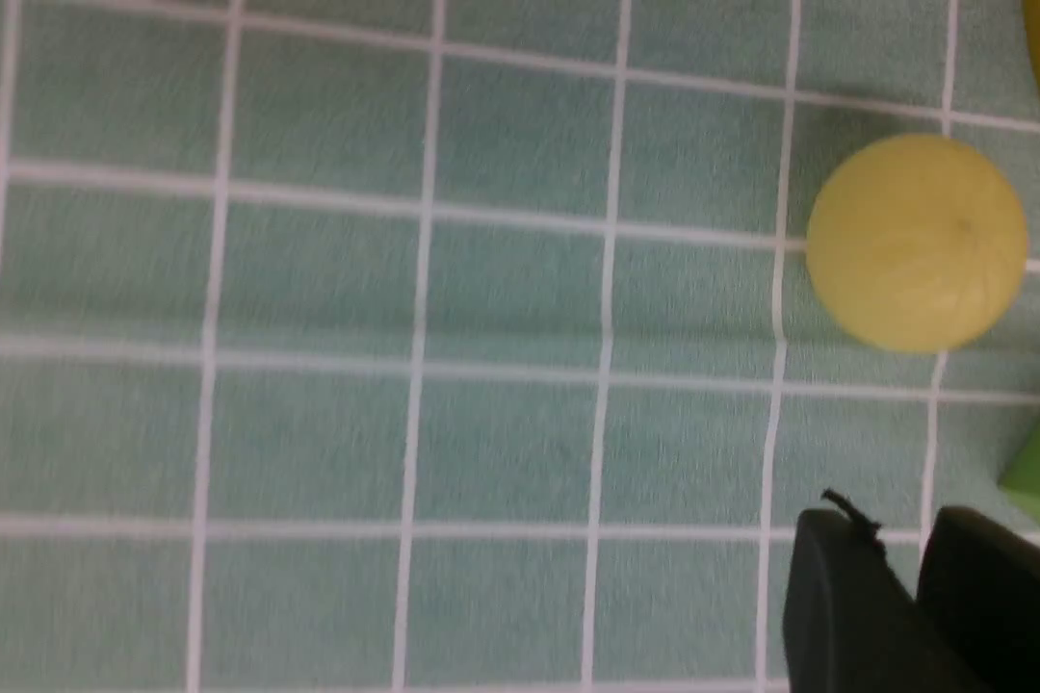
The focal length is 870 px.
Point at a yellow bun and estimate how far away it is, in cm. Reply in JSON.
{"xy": [919, 227], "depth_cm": 20.6}
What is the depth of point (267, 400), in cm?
21.1
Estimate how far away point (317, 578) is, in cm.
21.4
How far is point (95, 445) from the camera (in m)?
0.204
